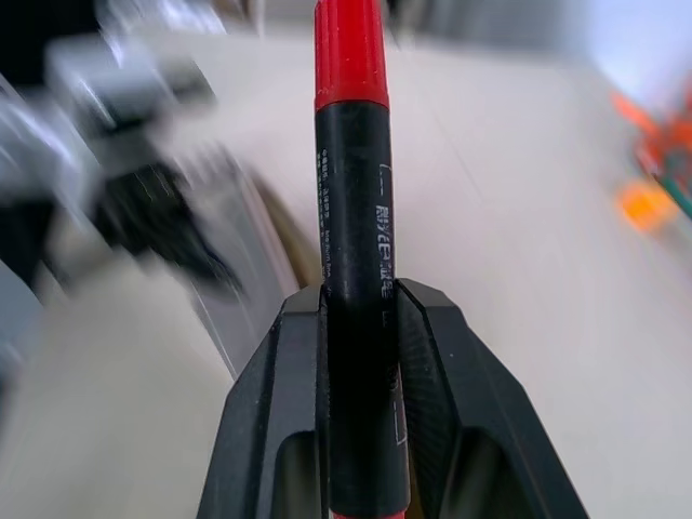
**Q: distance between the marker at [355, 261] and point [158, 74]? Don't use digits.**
nineteen centimetres

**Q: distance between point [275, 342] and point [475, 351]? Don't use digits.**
three centimetres

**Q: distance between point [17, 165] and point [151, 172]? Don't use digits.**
eleven centimetres

